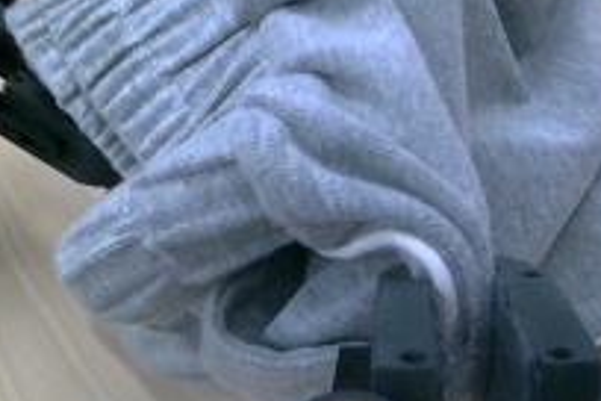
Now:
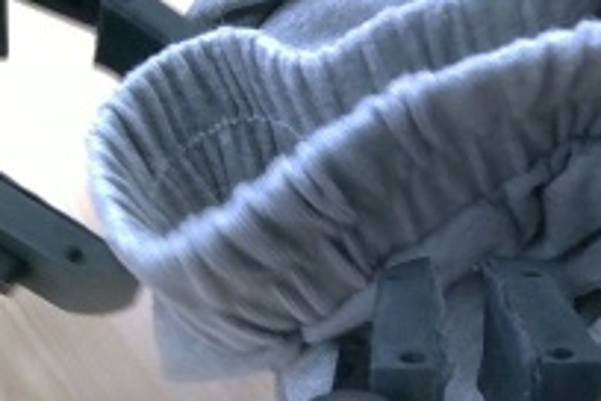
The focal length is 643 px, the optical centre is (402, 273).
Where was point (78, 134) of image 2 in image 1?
hidden
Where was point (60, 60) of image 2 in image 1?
hidden
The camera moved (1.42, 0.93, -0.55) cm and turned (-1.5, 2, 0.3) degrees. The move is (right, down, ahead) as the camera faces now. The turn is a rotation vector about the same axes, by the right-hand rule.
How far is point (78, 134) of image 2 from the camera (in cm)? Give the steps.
Same point in image 1: hidden, so can't triangulate
Estimated depth ≈ 28.4 cm
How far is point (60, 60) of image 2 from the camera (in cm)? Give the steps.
Same point in image 1: hidden, so can't triangulate
Estimated depth ≈ 32.5 cm
